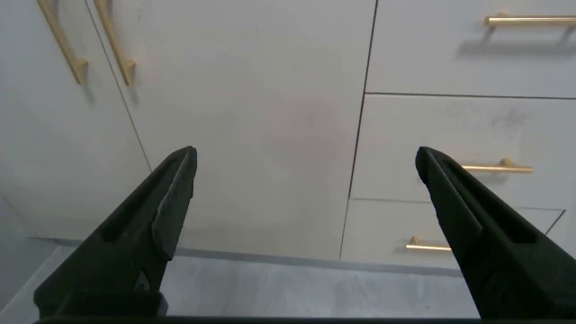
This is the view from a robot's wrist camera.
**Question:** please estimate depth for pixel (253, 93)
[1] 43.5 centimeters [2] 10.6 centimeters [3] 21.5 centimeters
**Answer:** 1

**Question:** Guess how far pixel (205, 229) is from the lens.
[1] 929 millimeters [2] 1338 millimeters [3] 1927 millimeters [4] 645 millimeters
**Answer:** 4

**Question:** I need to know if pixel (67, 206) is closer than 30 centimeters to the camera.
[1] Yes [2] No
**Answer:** 2

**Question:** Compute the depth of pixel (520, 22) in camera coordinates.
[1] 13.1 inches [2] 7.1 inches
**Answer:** 1

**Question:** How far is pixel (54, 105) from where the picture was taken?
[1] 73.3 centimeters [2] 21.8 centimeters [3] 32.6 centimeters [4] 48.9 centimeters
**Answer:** 4

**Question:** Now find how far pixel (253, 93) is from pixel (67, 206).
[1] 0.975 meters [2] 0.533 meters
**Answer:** 2

